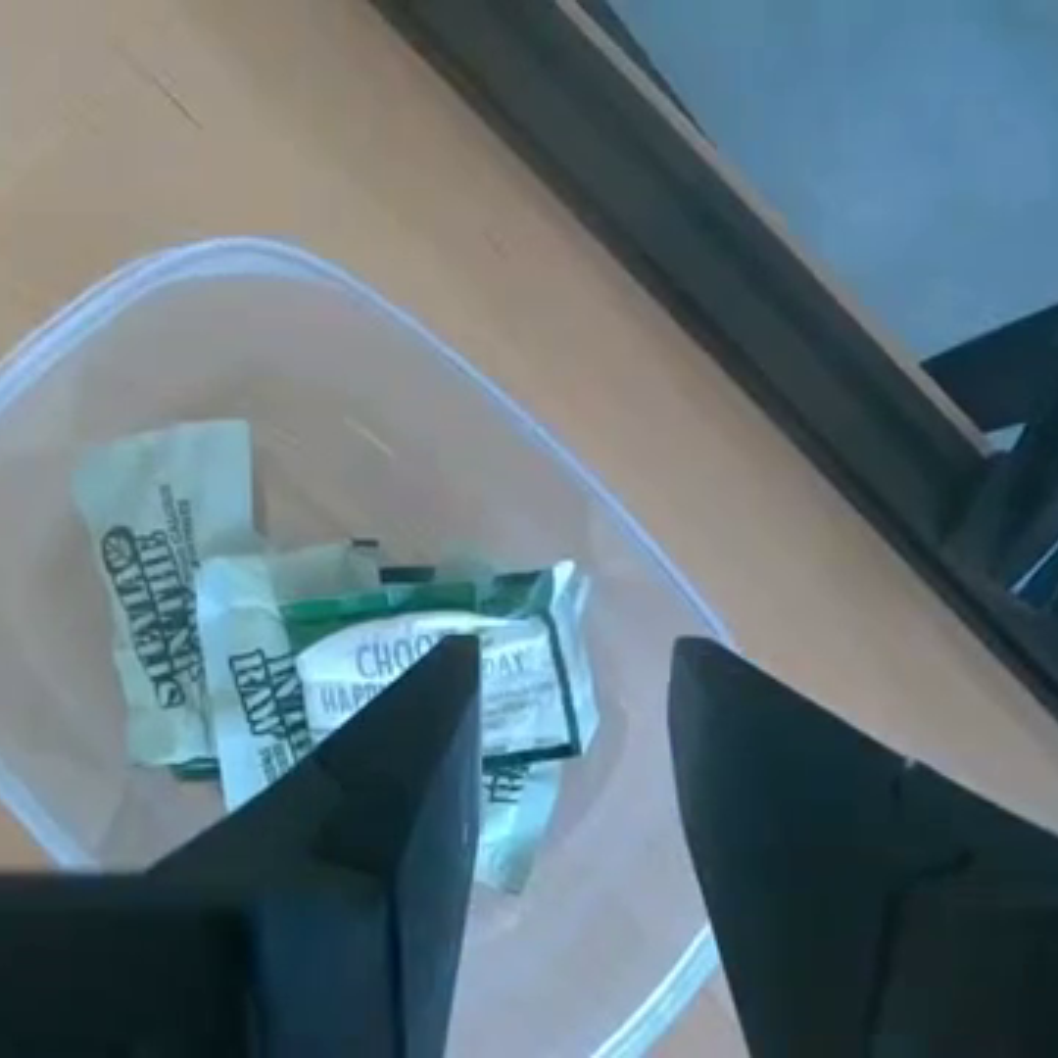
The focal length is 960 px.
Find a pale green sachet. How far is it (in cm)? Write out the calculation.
Pixel: (166, 483)
Endpoints: (160, 431), (182, 771)
Apparent span = sqrt((182 - 160)**2 + (771 - 431)**2) = 341 px
Actual span ~ 6.3 cm
Depth = focal length * actual span / apparent span = 960 * 6.3 / 341 = 17.7 cm
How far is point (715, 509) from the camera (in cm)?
20.9
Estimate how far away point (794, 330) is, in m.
0.20
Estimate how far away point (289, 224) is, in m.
0.20
